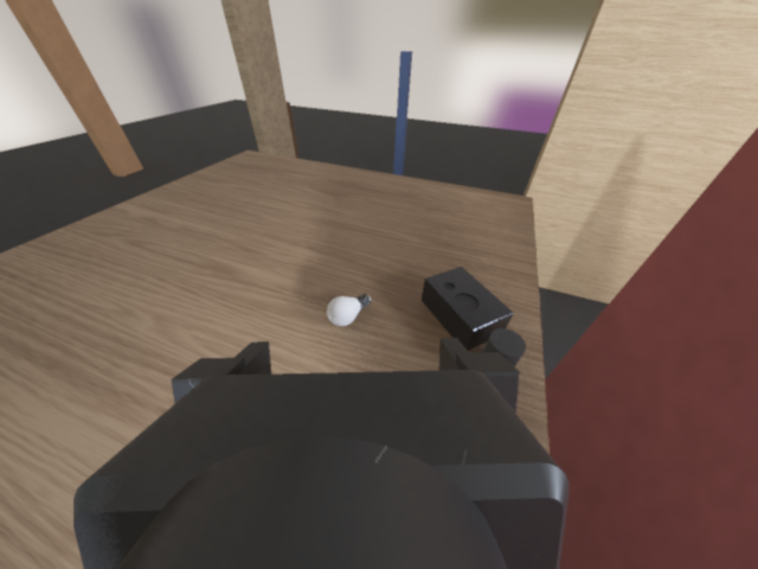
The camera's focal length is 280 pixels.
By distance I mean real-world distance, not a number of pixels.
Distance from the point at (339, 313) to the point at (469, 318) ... 5.8 inches
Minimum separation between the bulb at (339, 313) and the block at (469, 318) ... 2.8 inches
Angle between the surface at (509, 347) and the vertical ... 89°
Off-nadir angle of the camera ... 48°
